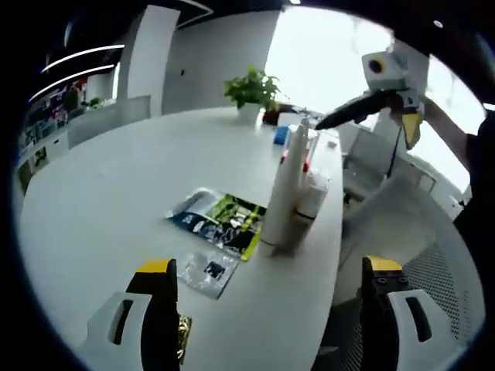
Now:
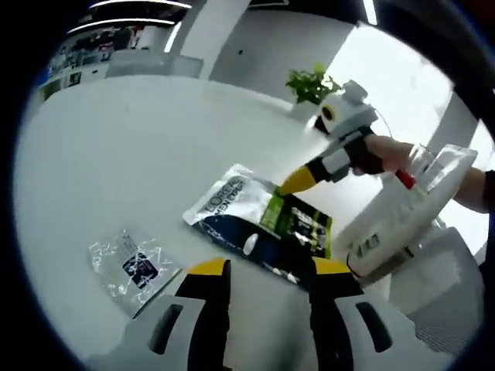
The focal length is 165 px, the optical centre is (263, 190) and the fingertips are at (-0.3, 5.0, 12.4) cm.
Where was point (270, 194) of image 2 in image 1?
[219, 199]
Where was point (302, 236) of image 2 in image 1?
[236, 221]
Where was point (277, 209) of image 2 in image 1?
[222, 207]
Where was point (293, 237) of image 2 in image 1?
[228, 222]
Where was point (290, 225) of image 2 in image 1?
[229, 215]
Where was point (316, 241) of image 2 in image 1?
[248, 225]
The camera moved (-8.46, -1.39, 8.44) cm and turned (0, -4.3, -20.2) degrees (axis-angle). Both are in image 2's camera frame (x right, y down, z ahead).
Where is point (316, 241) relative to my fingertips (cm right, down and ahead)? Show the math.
In image 1: (248, 225)
Lens distortion: too large to triangulate
Depth ≈ 17.5 cm
Right of the camera ≈ 6.1 cm
Down from the camera ≈ 5.9 cm
Offset = (right, down, depth) - fingertips = (6.1, 5.9, 17.5) - (-0.3, 5.0, 12.4) = (6.4, 0.9, 5.1) cm
Between the fingers? no
